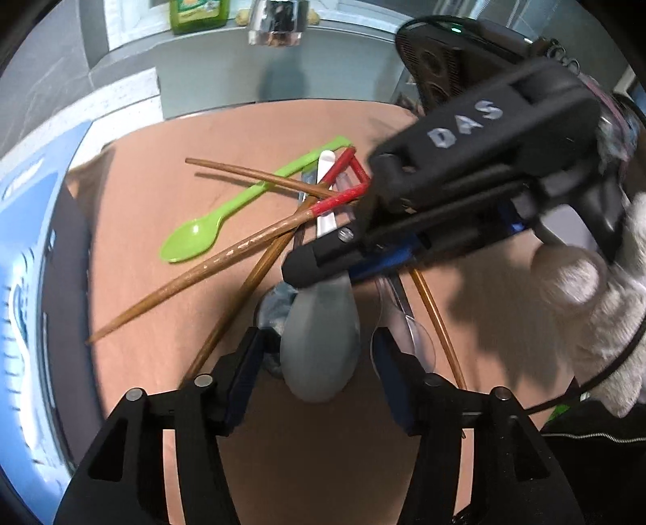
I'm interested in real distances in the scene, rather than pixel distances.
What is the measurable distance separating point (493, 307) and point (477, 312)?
24 mm

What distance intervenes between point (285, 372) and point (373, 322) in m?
0.06

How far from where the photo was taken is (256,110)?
20.8cm

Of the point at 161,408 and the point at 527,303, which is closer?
the point at 161,408

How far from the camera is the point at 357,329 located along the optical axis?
4.77 inches

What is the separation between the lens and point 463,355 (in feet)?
0.48

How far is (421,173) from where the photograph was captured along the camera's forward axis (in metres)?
0.06

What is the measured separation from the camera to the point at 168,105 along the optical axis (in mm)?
212

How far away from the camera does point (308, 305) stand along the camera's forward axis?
0.12m

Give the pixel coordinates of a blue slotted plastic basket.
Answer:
(24, 259)

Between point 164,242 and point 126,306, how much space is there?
49mm

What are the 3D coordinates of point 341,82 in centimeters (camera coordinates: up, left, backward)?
(25.9, -3.1, -27.6)

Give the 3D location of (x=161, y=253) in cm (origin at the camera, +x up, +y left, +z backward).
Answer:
(0.9, 10.1, -13.6)

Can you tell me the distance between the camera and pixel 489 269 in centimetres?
18.3

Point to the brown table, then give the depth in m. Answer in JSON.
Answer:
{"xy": [323, 465], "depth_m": 0.109}

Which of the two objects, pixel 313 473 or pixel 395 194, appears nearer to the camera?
pixel 395 194

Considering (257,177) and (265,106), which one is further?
(265,106)

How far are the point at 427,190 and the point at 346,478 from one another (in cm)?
15.2

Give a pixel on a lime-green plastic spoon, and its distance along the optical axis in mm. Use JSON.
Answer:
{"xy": [194, 238], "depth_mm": 140}

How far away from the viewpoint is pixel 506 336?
162mm
